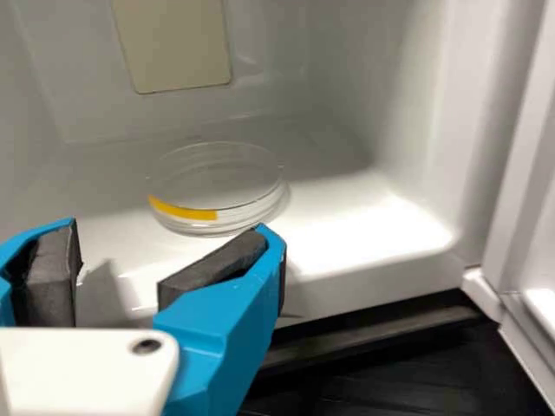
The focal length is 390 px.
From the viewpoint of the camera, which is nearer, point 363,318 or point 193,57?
point 363,318

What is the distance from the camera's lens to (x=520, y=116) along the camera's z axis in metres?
0.16

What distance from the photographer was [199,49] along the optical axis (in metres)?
0.36

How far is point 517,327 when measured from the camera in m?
0.18

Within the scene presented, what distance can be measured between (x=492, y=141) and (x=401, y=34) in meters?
0.09

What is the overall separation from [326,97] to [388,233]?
184 millimetres

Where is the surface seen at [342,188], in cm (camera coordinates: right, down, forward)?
(4.5, -1.0, 25.6)

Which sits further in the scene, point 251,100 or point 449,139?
point 251,100

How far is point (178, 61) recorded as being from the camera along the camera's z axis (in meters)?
0.36

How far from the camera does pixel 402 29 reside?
22.2 centimetres

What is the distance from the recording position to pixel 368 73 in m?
0.27

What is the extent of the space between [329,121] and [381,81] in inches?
3.77

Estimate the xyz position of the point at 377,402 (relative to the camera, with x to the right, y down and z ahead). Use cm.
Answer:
(5.4, 10.5, 20.7)

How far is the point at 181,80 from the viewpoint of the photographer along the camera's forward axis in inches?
14.43

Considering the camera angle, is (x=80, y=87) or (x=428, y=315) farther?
(x=80, y=87)

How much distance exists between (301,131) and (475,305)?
192 mm

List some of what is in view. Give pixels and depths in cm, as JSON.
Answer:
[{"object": "open incubator", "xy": [390, 130], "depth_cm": 25.5}]

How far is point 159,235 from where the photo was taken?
226 mm
